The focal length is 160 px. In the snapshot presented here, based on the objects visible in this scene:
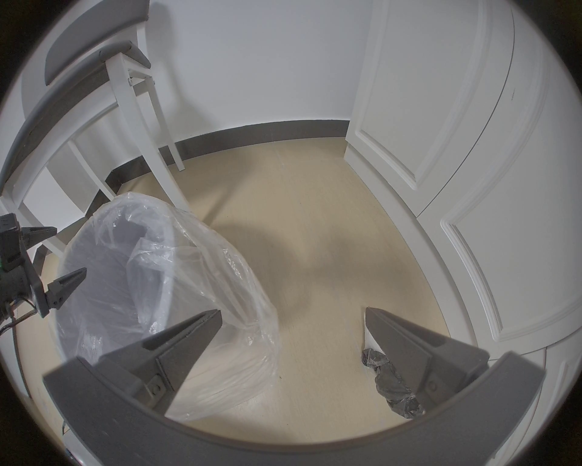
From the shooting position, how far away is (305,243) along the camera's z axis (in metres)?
0.390

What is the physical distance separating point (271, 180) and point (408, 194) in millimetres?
417

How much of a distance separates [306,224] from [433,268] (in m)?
0.359

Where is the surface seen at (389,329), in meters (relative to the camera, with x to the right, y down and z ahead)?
(0.052, 0.051, 0.066)

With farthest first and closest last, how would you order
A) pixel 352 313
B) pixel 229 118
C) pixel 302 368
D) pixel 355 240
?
pixel 229 118
pixel 355 240
pixel 352 313
pixel 302 368

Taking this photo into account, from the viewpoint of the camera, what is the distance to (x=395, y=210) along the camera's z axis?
41.0 cm

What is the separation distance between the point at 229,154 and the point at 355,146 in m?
0.507

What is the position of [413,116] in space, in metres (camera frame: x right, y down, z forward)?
(0.277, -0.265, 0.245)

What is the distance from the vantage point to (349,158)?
571mm

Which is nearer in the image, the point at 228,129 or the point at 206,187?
the point at 206,187

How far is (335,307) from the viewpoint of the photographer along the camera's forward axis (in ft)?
1.010

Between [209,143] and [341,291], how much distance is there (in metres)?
0.739

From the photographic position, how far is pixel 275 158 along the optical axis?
0.593 metres

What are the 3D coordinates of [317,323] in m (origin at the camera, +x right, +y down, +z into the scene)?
(0.054, 0.183, 0.290)

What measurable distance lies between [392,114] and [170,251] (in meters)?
0.519

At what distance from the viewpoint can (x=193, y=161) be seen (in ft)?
1.914

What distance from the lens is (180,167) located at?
0.537m

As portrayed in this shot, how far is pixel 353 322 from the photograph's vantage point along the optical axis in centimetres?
29.0

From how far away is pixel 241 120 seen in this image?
1.798 ft

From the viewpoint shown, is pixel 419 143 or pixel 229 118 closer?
pixel 419 143

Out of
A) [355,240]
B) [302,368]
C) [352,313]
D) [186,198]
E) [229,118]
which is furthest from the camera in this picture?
[229,118]

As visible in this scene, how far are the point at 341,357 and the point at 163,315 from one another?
12.41 inches

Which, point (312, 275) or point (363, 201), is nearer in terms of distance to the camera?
point (312, 275)
